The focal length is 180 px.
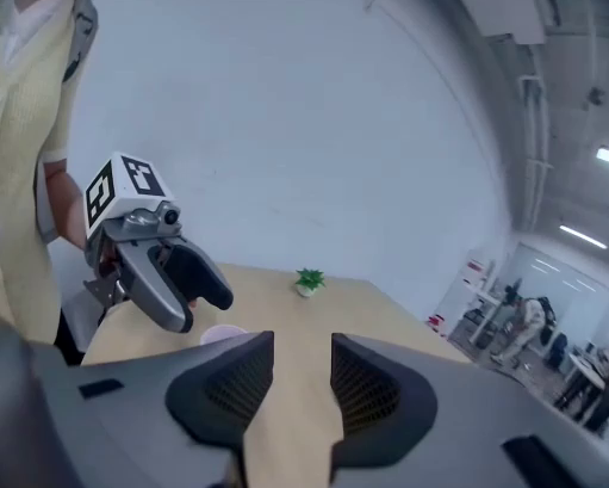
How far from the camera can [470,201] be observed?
4.478ft

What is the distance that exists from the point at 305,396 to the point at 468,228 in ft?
7.410

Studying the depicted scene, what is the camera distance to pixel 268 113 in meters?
0.536

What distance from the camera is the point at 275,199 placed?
2.150 ft

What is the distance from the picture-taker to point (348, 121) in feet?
2.137

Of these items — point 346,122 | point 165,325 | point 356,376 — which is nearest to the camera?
point 356,376

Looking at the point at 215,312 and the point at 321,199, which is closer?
the point at 215,312

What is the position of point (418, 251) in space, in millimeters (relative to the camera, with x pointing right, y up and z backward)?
(844, -51, -1198)

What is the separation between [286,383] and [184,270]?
25.4 centimetres

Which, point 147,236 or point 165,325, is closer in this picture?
point 165,325

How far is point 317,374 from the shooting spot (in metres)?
0.308

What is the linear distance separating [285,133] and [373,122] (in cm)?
42.5

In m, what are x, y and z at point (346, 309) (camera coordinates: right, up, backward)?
(0.144, -0.227, -0.593)

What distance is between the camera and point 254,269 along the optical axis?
0.663m

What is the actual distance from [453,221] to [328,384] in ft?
5.571

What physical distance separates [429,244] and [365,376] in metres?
1.501

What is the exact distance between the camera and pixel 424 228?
3.723ft

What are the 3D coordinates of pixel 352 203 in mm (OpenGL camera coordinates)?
(218, 186, -799)

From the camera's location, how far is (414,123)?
0.785 metres

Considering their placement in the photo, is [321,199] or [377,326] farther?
[321,199]

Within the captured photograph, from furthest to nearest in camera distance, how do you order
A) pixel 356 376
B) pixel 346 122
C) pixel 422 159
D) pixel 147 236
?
1. pixel 422 159
2. pixel 346 122
3. pixel 147 236
4. pixel 356 376

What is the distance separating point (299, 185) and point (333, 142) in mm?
224

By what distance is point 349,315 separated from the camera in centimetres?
56.1
